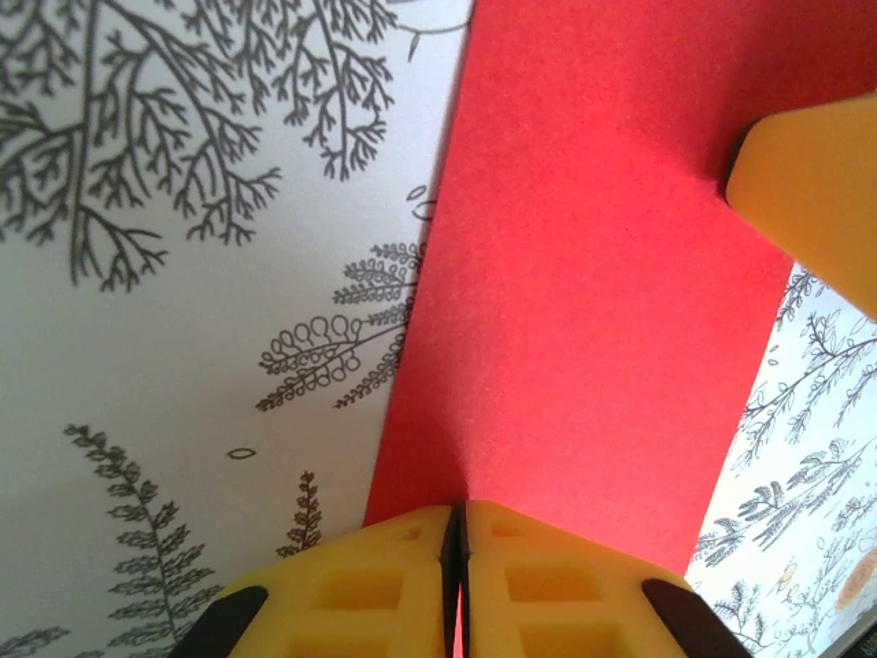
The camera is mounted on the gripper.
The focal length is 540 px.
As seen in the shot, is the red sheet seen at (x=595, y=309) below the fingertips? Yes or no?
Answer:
no
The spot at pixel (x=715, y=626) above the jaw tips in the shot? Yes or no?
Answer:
no
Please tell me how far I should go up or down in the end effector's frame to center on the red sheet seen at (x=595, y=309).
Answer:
up by 0.035 metres
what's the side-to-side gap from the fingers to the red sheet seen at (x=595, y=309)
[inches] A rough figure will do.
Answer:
1 inch to the right
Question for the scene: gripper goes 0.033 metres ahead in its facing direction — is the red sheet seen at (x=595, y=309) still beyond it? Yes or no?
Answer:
no
